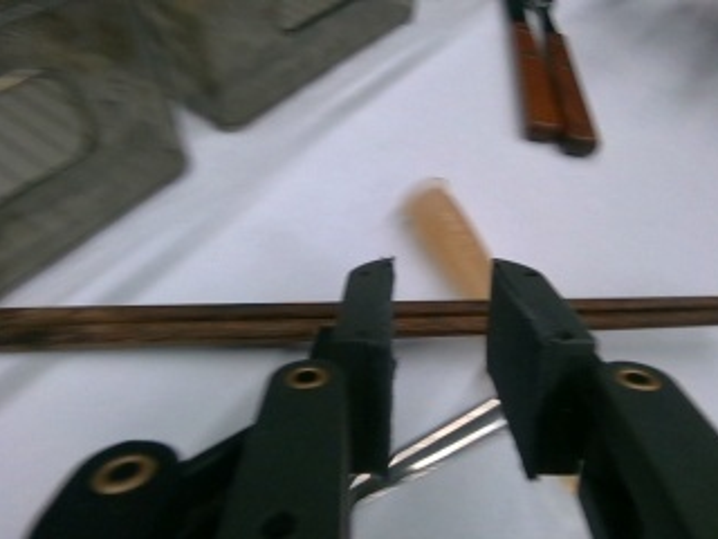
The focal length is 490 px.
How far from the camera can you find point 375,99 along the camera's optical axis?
0.238 meters

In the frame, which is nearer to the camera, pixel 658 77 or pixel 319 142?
pixel 319 142

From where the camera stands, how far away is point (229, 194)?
0.648 ft

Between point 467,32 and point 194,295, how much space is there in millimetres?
221

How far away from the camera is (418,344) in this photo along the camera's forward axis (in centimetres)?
16.0

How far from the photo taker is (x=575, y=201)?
20.1cm

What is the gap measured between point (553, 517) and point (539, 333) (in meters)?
0.085

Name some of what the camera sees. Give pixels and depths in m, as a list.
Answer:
- chopsticks [180,326]: 0.152 m
- metal utensil [445,441]: 0.141 m

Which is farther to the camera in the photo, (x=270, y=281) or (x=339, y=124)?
(x=339, y=124)

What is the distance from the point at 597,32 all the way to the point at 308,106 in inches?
7.69

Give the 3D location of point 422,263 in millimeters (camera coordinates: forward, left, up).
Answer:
(180, -24, 2)

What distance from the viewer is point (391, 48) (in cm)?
26.7

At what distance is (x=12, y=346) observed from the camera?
0.153m

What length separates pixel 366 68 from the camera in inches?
10.00

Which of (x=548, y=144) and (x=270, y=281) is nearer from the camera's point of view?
(x=270, y=281)

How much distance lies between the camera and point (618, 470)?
0.061m

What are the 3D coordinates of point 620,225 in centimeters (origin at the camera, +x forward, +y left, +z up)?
(19.4, -10.9, 1.8)

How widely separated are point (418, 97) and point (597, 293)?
0.427 feet
